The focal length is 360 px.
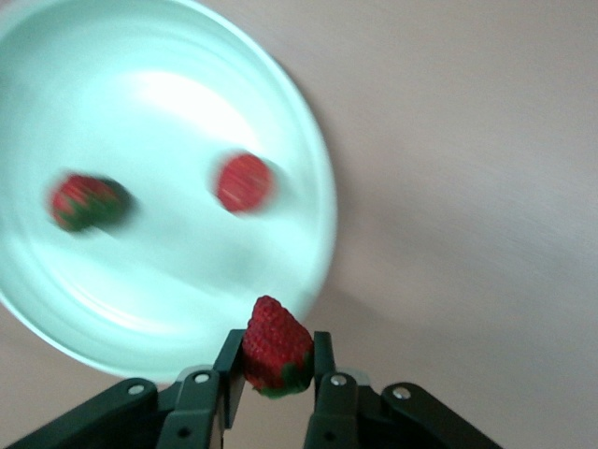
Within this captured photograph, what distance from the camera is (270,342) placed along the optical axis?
0.138 meters

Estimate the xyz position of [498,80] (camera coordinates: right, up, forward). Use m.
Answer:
(0.095, 0.071, 0.173)

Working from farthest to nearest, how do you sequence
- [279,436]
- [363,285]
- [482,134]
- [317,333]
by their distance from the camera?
[279,436]
[363,285]
[482,134]
[317,333]

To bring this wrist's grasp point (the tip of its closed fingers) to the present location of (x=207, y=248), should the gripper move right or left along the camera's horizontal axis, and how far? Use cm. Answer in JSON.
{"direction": "left", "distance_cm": 4.3}

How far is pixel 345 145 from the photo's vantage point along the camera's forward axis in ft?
0.616

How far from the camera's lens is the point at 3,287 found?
20.2 centimetres

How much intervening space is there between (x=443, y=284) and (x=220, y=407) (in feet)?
0.466

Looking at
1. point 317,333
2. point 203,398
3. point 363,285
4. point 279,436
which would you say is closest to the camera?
point 203,398

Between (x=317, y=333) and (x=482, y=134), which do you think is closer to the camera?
(x=317, y=333)

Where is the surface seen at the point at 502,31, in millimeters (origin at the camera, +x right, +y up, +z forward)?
(94, 92, 168)

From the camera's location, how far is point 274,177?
0.189m

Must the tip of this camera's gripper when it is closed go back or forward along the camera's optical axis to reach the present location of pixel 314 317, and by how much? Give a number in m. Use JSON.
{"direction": "forward", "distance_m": 0.051}

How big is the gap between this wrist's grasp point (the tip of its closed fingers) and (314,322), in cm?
5.5

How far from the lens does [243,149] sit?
0.619 feet

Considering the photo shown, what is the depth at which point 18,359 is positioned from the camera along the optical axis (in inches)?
9.61

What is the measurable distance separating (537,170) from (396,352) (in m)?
0.126

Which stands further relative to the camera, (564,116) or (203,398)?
(564,116)

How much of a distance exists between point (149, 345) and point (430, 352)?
167mm

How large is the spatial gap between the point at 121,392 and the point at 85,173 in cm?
14.0

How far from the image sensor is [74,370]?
0.242 m

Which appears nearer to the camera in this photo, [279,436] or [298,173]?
[298,173]

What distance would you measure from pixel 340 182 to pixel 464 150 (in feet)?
0.213

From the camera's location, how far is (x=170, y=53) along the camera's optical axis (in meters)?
0.177

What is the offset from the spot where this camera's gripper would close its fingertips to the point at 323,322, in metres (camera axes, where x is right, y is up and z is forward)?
(0.023, 0.007, 0.051)

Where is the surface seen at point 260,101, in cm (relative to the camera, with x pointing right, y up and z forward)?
(-2.0, 6.2, 17.7)

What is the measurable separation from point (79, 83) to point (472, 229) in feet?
0.721

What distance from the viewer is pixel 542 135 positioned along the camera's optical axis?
0.584 feet
